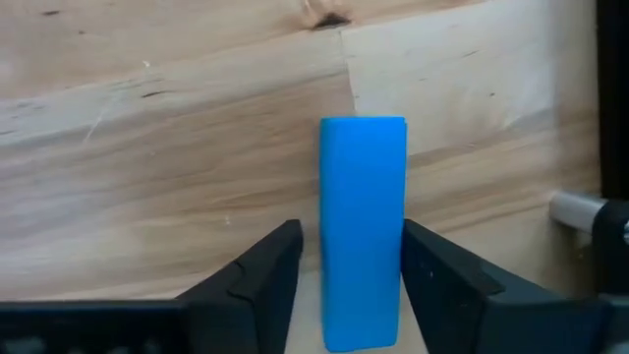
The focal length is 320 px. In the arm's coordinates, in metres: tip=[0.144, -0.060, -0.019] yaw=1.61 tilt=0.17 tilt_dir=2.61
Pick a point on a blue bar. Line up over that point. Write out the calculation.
Blue bar: at (362, 231)
Going straight down, the gripper lands at: (350, 232)
Offset right in the image: about 0.000 m
Offset up in the image: about 0.006 m
Image right, in the arm's axes = (cos(yaw), sin(yaw)) = (cos(1.61), sin(1.61)) = (-0.039, 0.999)
Image up, in the arm's axes = (-sin(yaw), cos(yaw)) = (-0.999, -0.039)
Move = offset right * image right + offset up * image up = 0.000 * (-0.039, 0.999) + 0.006 * (-0.999, -0.039) = (-0.006, 0.000) m
Goal = tip + move = (0.144, -0.060) + (-0.006, 0.000) = (0.138, -0.060) m
Distance to move = sqrt((-0.006)^2 + 0.000^2) = 0.006 m
Already lined up (within 0.02 m)? 0.006 < 0.02, so yes
